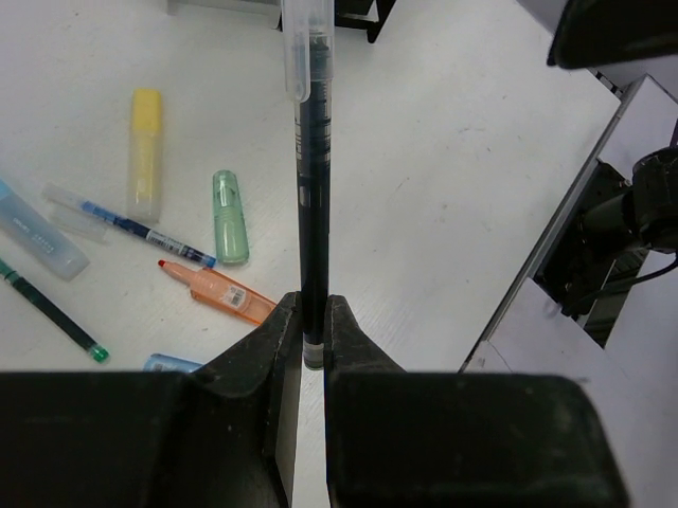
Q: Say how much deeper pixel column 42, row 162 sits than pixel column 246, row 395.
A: 281 millimetres
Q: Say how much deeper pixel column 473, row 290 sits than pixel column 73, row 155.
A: 76 millimetres
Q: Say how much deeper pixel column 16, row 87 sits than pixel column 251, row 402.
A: 293 millimetres
